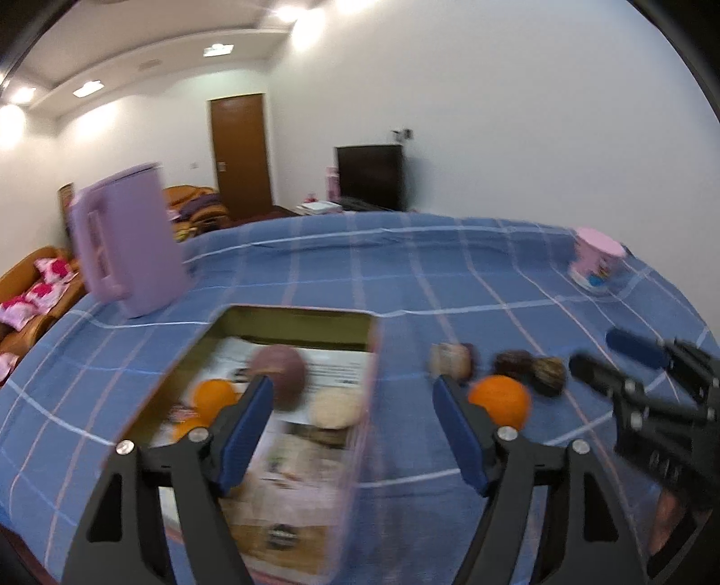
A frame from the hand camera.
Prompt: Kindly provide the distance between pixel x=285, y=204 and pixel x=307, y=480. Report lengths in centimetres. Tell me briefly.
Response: roughly 419.3 cm

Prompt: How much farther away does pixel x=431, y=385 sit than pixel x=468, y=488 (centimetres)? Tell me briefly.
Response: I'd say 7.8 cm.

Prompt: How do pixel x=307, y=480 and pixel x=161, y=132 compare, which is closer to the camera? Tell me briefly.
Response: Pixel x=307, y=480, by the look of it.

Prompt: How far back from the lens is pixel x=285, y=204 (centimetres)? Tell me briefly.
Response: Its depth is about 386.8 cm.

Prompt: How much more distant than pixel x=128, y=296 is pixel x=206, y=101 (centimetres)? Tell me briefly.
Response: Estimated 243.9 cm.

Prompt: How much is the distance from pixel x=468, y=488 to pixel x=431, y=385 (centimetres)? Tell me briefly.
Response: approx 9.3 cm

